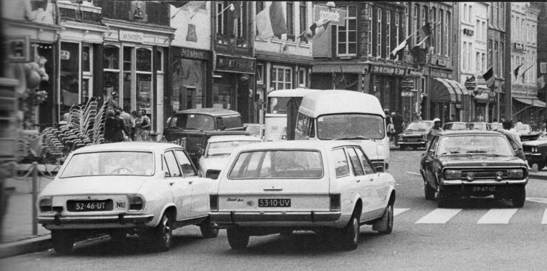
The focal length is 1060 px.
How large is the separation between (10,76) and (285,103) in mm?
37674

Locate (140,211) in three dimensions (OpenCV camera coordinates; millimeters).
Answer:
(-1524, 875, 12164)

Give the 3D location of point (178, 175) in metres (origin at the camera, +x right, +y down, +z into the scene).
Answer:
(-1.24, 0.53, 13.89)

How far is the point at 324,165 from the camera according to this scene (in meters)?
12.5

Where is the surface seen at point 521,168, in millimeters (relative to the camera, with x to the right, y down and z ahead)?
(4513, 601, 19297)

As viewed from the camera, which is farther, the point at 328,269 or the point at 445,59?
the point at 445,59

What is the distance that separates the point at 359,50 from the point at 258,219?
51.3 meters

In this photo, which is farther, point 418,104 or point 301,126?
point 418,104

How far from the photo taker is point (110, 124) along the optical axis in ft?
93.0

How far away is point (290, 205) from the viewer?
1222 centimetres

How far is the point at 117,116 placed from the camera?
94.3ft

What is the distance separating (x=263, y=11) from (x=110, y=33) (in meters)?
11.8

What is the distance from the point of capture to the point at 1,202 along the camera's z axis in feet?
8.70

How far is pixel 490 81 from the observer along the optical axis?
73.1m

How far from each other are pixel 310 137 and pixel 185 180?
1290cm

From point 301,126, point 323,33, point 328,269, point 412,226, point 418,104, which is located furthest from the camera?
point 418,104

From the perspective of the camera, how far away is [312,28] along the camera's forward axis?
156ft

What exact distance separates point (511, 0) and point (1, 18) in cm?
424

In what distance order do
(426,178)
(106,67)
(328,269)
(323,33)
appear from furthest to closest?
1. (323,33)
2. (106,67)
3. (426,178)
4. (328,269)

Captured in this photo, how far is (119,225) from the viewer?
39.7ft

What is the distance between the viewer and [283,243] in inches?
558

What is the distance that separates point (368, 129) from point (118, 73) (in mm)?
12569

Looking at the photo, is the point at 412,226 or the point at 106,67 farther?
the point at 106,67
